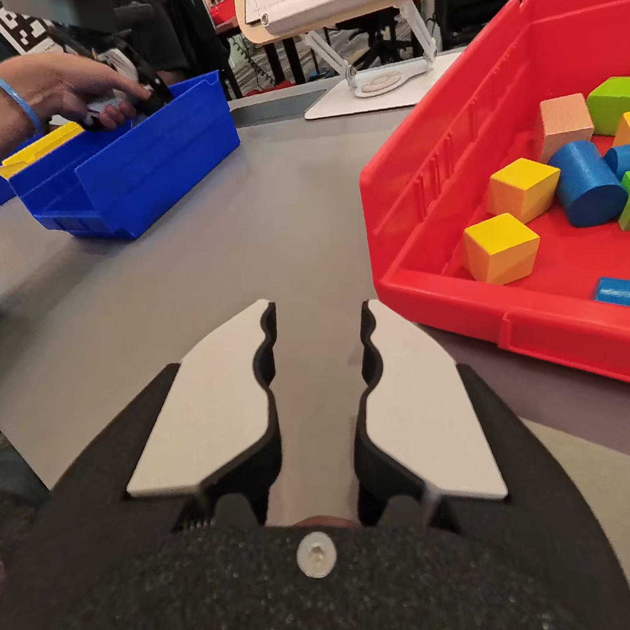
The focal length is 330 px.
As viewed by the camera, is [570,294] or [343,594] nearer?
[343,594]

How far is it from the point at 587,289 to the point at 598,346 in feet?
0.268

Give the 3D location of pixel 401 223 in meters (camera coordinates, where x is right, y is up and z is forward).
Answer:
(0.046, 0.048, 0.177)

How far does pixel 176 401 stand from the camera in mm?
80

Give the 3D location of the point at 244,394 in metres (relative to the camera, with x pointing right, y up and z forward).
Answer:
(-0.018, -0.020, 0.082)

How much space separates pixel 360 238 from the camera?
29.4 cm

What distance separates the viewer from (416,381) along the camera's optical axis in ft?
0.281

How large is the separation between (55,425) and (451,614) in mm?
321

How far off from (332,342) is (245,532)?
0.584 feet

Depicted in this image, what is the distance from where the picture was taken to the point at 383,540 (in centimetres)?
4.9

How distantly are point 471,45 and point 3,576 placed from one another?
18.17 inches

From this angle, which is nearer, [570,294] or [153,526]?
[153,526]

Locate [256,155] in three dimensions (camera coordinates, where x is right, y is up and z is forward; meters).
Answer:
(-0.090, 0.247, 0.524)

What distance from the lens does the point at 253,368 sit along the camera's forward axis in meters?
0.091

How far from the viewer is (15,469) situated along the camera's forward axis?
0.337 m

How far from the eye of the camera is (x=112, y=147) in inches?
16.04

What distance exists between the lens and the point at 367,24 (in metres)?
2.473

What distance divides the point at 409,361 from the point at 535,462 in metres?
0.038

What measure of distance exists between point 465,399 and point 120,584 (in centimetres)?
7.6

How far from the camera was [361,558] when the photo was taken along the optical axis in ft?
0.154

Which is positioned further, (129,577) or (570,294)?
(570,294)
